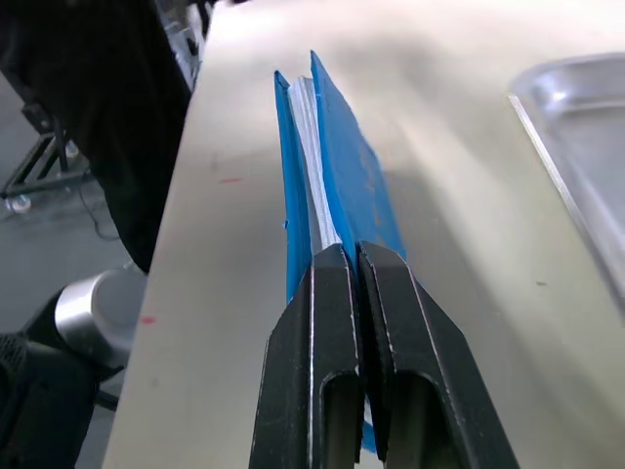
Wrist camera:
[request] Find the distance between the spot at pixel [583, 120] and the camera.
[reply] around 0.233 m
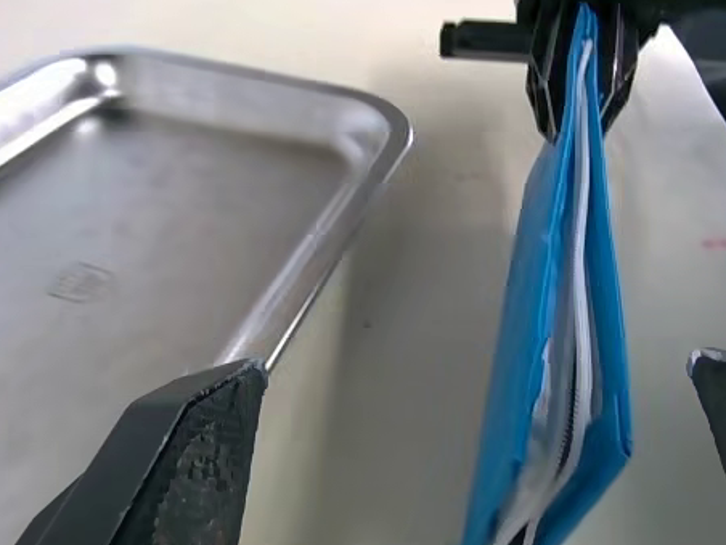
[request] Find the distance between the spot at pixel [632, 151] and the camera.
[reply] around 0.328 m
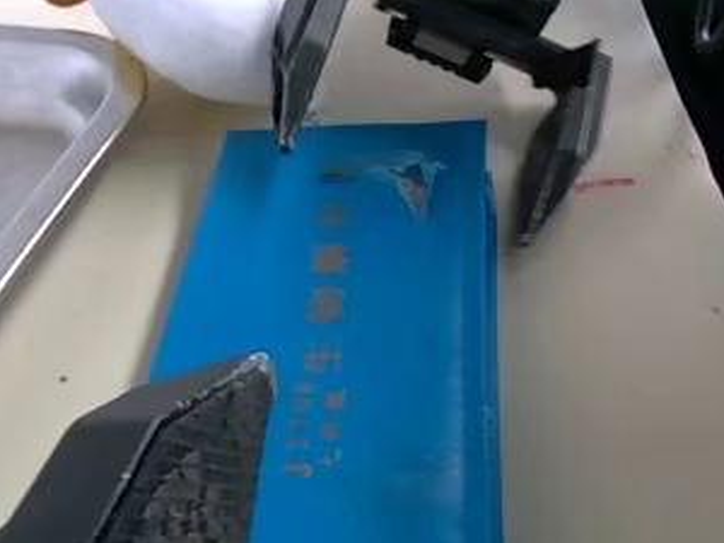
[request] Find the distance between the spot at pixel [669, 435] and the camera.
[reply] around 0.220 m
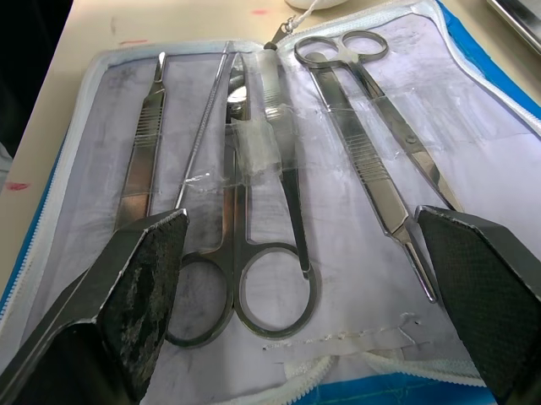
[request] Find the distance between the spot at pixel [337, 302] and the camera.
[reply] around 0.088 m
